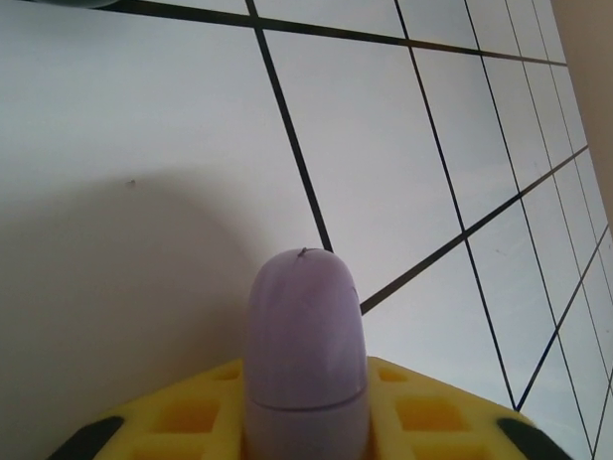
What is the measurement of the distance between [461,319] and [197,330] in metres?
0.135

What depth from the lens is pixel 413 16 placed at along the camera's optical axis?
20.3 cm

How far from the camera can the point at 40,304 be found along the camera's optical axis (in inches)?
2.87

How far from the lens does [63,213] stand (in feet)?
0.257

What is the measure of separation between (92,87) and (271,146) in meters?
0.050

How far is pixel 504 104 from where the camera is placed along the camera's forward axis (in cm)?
28.1

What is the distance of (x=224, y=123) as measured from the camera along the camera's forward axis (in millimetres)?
109

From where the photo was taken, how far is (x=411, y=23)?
200 mm

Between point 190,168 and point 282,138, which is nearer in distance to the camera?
point 190,168

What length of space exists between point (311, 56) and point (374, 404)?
118 millimetres

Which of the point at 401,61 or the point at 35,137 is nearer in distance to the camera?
the point at 35,137

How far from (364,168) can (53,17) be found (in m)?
0.104

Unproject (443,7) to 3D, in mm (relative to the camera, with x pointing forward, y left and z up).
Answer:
(233, -82, 133)

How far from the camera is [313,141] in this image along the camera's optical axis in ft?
0.438

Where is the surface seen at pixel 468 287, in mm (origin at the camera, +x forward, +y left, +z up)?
(194, -80, -29)

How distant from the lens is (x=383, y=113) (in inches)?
6.58

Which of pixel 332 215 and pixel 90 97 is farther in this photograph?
pixel 332 215

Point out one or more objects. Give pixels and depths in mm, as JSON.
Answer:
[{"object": "shut lilac charging case", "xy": [307, 350], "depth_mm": 59}]
